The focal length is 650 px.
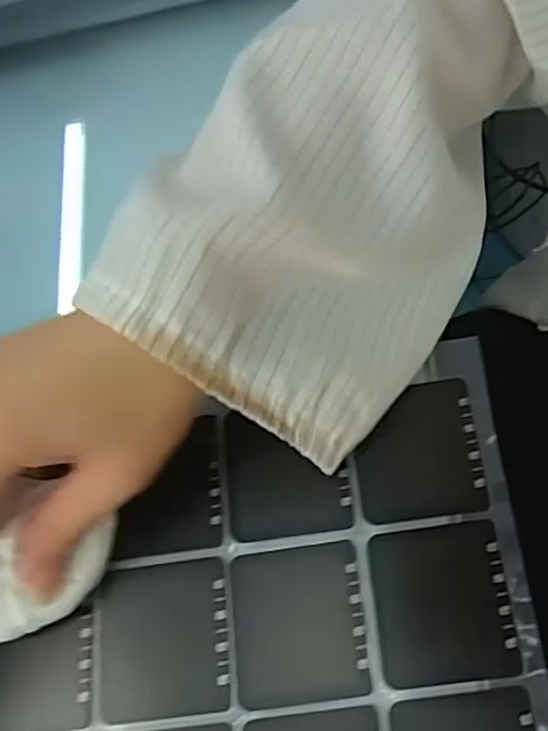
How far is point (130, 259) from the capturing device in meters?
0.22

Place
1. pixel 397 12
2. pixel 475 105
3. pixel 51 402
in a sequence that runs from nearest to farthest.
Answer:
pixel 51 402
pixel 397 12
pixel 475 105

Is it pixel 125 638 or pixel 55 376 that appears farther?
pixel 125 638

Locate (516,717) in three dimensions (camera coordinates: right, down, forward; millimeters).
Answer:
(84, 122, 210)

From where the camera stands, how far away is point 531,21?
245 mm

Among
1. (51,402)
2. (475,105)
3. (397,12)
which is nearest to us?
(51,402)

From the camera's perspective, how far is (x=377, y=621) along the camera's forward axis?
0.764ft

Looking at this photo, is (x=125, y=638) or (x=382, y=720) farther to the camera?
(x=125, y=638)

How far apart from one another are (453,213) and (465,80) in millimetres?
52

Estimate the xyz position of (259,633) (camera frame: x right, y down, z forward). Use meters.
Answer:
(-0.004, 0.101, 0.240)

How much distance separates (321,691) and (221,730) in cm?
3.9

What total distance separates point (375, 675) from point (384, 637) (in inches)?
0.52

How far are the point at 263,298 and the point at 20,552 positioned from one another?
12.2 cm

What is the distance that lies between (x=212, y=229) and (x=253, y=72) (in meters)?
0.06

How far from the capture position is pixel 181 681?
0.786ft

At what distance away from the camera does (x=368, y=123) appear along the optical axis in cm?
23.7

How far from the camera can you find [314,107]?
0.24 m

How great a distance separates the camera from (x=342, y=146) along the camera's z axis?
236mm

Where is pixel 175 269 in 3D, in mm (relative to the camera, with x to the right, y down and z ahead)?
(-30, -29, 214)

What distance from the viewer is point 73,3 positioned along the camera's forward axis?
1.199 ft

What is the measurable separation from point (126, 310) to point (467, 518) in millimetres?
144

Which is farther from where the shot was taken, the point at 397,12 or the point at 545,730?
the point at 397,12

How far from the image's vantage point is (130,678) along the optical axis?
9.61 inches
